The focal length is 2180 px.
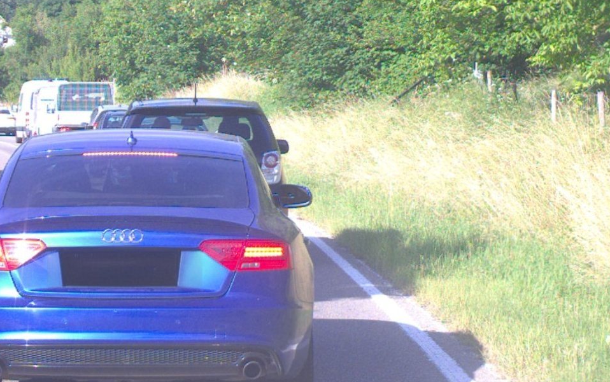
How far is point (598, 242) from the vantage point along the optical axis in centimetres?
2068

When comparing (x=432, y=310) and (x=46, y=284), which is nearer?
(x=46, y=284)

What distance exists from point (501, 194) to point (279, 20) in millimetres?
42553

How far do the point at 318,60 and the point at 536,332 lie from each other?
49.9 m

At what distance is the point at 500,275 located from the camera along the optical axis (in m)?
18.3

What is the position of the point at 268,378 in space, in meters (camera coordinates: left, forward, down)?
(0.17, 10.09, 0.86)

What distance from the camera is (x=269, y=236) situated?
9942 millimetres

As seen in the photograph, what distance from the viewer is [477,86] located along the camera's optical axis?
151ft

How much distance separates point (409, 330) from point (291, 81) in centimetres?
5494

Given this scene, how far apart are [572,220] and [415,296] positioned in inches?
162

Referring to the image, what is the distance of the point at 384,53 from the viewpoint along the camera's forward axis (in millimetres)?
61007

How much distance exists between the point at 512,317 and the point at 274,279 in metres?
5.00

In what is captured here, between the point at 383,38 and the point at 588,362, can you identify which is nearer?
the point at 588,362

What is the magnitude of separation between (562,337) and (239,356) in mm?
3818

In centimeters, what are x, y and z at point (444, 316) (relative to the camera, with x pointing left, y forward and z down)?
(-104, 1629, 93)

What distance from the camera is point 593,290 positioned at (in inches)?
651

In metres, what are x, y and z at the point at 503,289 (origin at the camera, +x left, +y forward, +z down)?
(-1.54, 17.00, 0.76)

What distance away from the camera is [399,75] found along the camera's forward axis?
60553 millimetres

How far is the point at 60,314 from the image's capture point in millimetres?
9811

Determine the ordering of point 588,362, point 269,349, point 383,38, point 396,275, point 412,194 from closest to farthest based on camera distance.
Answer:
point 269,349
point 588,362
point 396,275
point 412,194
point 383,38

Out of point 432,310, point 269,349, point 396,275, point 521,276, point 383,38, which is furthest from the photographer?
point 383,38

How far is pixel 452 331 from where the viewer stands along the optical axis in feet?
49.8

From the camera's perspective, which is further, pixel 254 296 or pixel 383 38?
pixel 383 38
